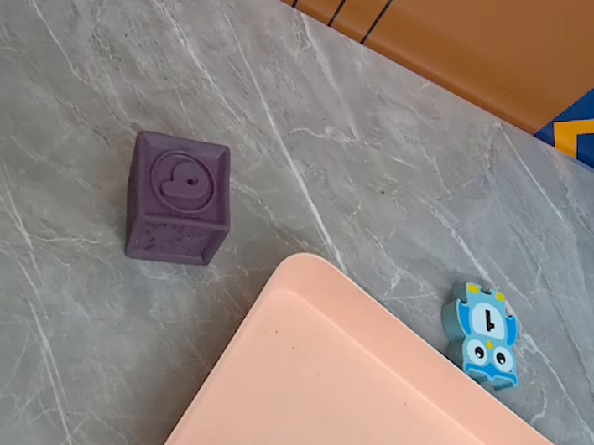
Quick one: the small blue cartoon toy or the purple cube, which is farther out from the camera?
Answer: The small blue cartoon toy.
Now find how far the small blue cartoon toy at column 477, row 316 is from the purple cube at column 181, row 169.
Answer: Roughly 23.9 centimetres.
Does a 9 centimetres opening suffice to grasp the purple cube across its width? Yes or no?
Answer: Yes.
